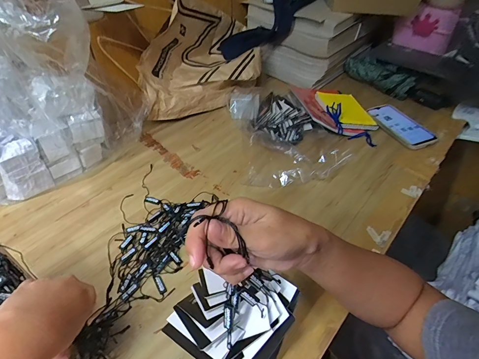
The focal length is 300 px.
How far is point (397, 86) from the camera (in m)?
0.766
